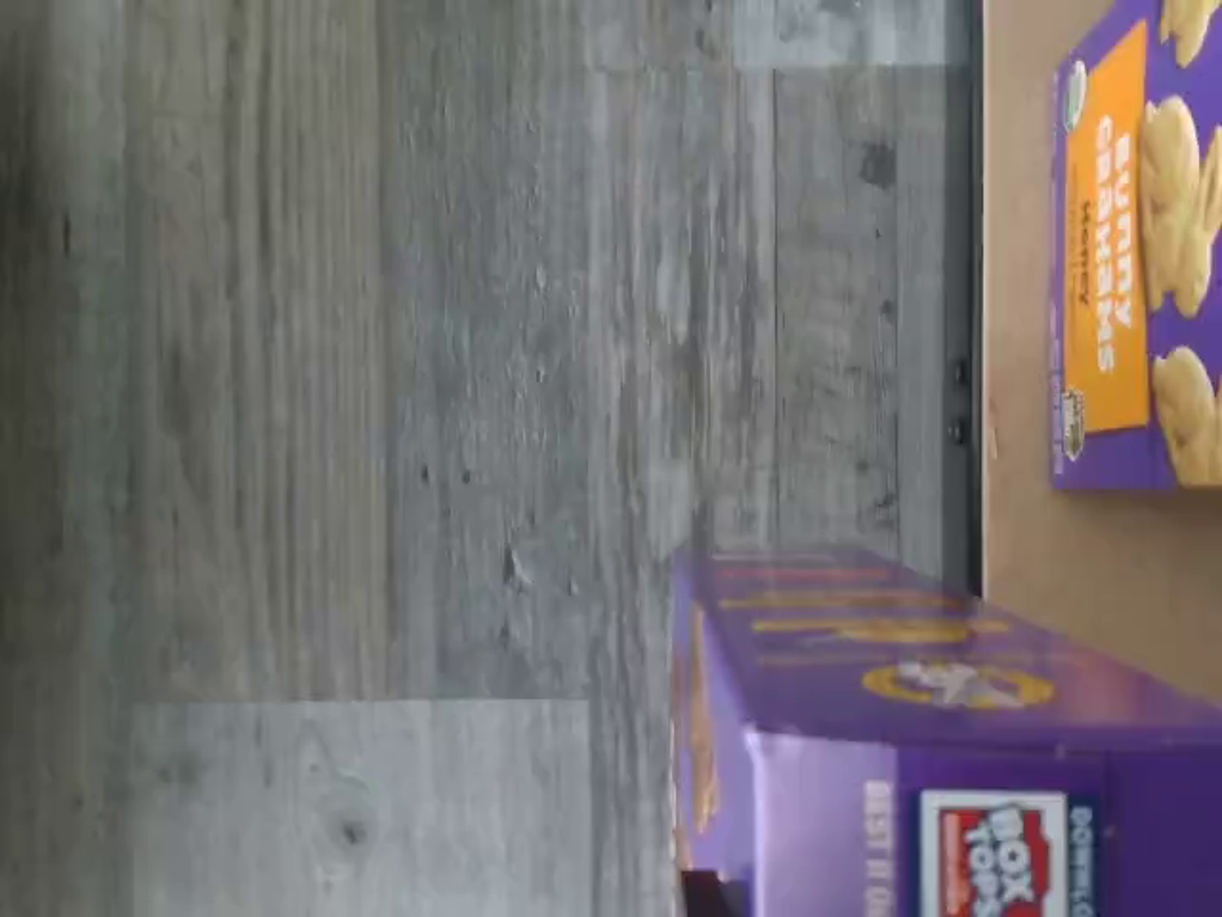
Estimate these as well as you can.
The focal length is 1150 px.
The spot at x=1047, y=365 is 6.9 cm above the floor.
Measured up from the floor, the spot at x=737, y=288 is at 0.0 cm.
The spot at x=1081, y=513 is 7.0 cm above the floor.
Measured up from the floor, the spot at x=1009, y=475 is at 6.8 cm.
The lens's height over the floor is 45.6 cm.
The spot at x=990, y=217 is 6.7 cm above the floor.
